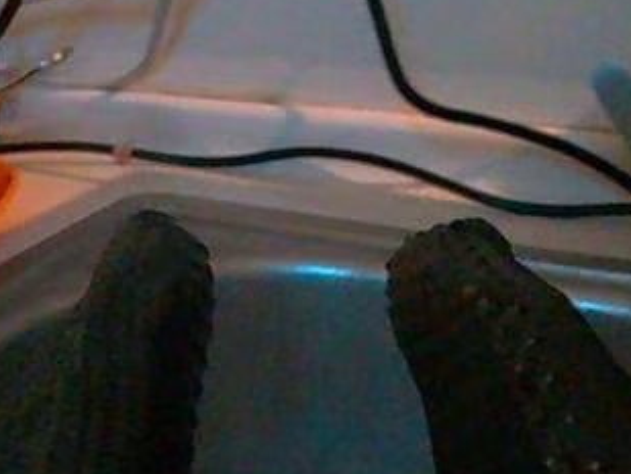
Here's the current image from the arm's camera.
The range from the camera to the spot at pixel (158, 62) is 43.6 cm.
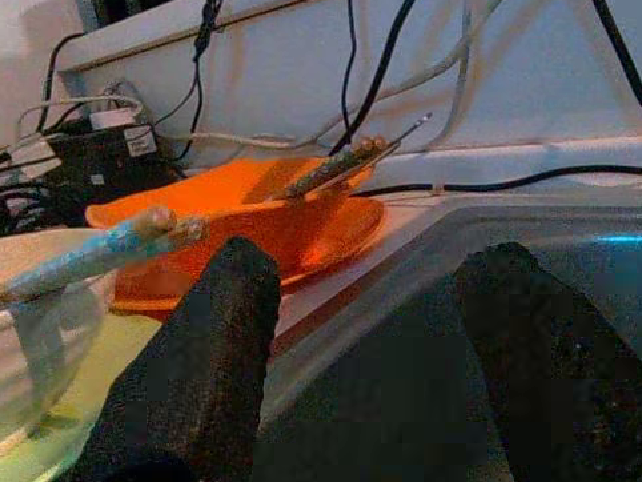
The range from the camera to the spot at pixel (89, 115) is 64.8 cm.
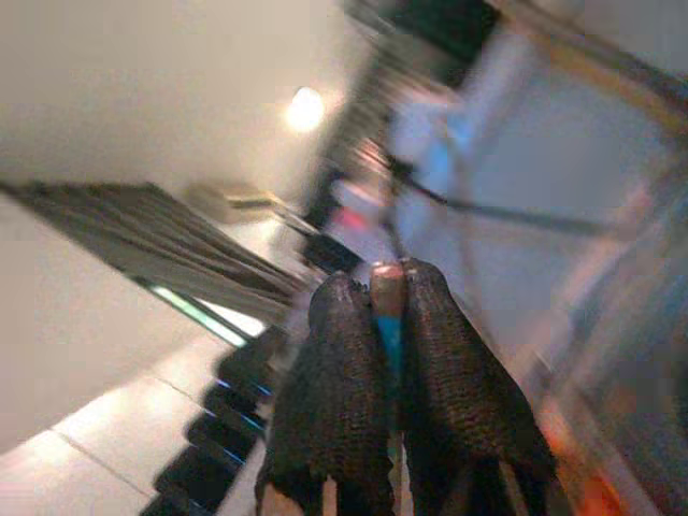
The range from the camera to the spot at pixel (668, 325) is 33.3 cm.
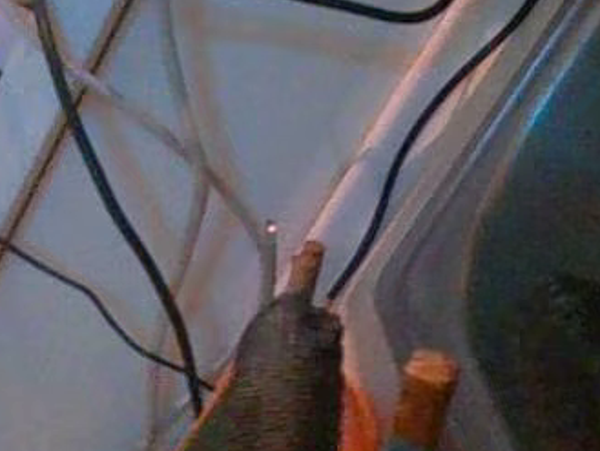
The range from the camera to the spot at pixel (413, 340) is 33.3 cm.
